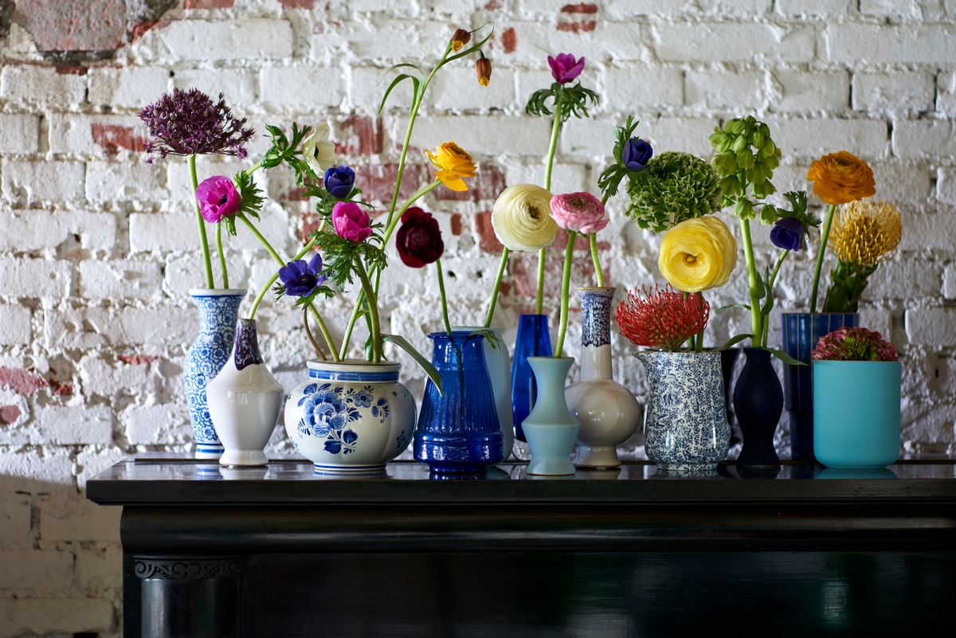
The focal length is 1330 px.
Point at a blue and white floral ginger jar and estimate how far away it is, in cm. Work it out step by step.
Location: (350, 416)
Edge pixels: (285, 421), (414, 411)
Size in pixels = sqrt((414 - 285)^2 + (421 - 411)^2) = 129 px
True size ≈ 14.2 cm
Depth = focal length * true size / size in pixels = 1330 * 14.2 / 129 = 146.4 cm
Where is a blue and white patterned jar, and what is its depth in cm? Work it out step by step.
Location: (209, 359)
Edge pixels: (197, 456), (219, 288)
Size in pixels = sqrt((219 - 197)^2 + (456 - 288)^2) = 169 px
True size ≈ 20.1 cm
Depth = focal length * true size / size in pixels = 1330 * 20.1 / 169 = 158.2 cm
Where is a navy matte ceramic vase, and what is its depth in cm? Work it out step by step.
Location: (801, 375)
Edge pixels: (795, 459), (812, 315)
Size in pixels = sqrt((812 - 795)^2 + (459 - 315)^2) = 145 px
True size ≈ 17.9 cm
Depth = focal length * true size / size in pixels = 1330 * 17.9 / 145 = 164.2 cm
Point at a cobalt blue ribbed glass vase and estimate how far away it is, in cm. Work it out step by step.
Location: (459, 409)
Edge pixels: (458, 471), (459, 331)
Size in pixels = sqrt((459 - 458)^2 + (471 - 331)^2) = 140 px
True size ≈ 15.7 cm
Depth = focal length * true size / size in pixels = 1330 * 15.7 / 140 = 149.2 cm
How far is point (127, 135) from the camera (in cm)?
172.8
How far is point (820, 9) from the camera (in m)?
1.751
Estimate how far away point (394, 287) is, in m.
1.731
